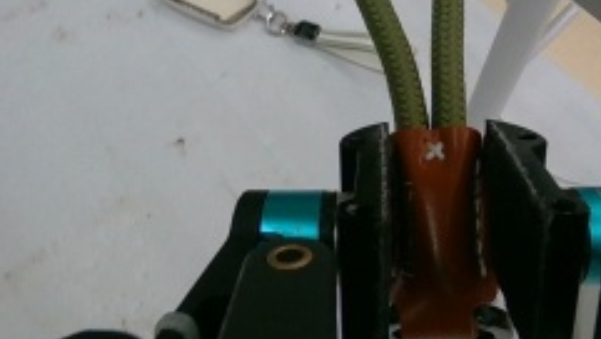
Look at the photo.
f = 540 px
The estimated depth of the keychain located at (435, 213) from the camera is 9.2 centimeters.
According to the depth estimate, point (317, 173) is 34.9 centimeters from the camera.
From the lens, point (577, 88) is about 36.9 centimeters away.
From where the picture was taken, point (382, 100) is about 37.1 centimeters away.
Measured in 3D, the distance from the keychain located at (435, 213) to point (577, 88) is 33.5 centimeters.
